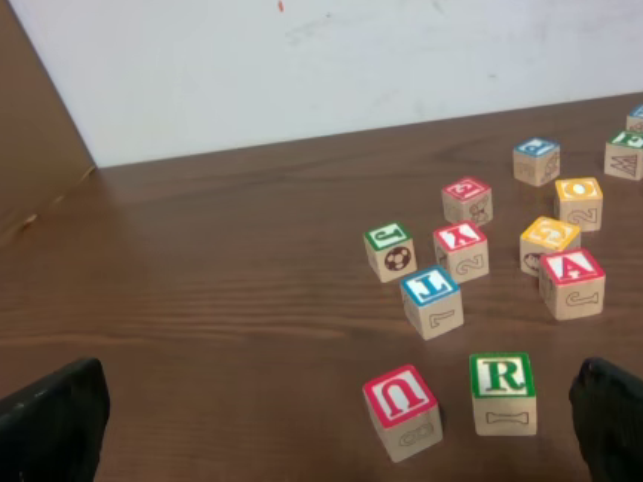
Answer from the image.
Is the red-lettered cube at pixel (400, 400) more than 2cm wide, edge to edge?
Yes

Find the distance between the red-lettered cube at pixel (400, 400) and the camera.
24.2cm

